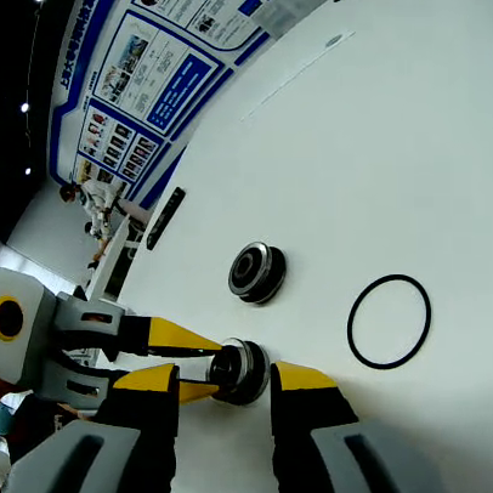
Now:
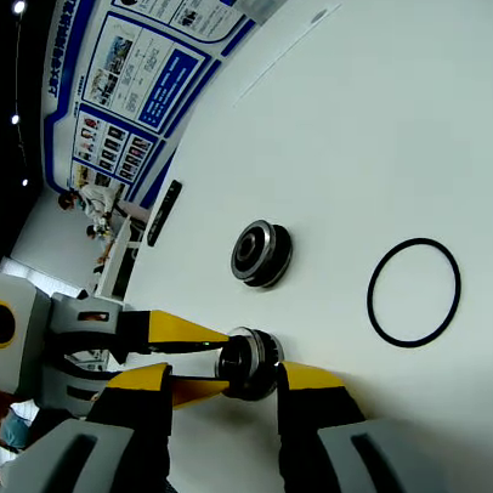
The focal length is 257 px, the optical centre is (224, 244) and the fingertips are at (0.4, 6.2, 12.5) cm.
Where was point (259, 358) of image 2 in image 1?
[247, 367]
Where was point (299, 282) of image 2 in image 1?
[289, 302]
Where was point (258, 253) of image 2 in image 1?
[254, 272]
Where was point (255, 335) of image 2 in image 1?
[246, 346]
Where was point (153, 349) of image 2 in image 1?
[151, 352]
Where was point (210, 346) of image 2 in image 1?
[204, 353]
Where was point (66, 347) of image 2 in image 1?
[67, 344]
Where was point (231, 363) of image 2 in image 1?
[221, 370]
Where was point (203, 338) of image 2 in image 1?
[198, 345]
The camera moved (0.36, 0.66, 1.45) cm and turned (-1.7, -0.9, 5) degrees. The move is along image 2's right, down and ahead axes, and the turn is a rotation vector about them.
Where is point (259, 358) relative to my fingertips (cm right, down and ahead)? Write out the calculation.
Match in image 1: (247, 367)
Lens distortion: too large to triangulate
Depth ≈ 12.1 cm
Right of the camera ≈ 1.7 cm
Down from the camera ≈ 5.8 cm
Offset = (right, down, depth) - fingertips = (1.7, 5.8, 12.1) - (0.4, 6.2, 12.5) = (1.3, -0.4, -0.4) cm
Would closing now pinch that exact spot? yes
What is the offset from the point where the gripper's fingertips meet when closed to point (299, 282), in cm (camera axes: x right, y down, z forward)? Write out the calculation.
Match in image 1: (289, 302)
Lens distortion: small
With the camera's turn undone = (289, 302) rotated by (1.7, 0.9, -5) degrees = (297, 288)
Parallax in y = 288 - 282 = 6 px, too small to triangulate
Depth ≈ 14.2 cm
Right of the camera ≈ 4.3 cm
Down from the camera ≈ 2.1 cm
Offset = (right, down, depth) - fingertips = (4.3, 2.1, 14.2) - (0.4, 6.2, 12.5) = (3.9, -4.1, 1.7) cm
Would closing now pinch that exact spot? no
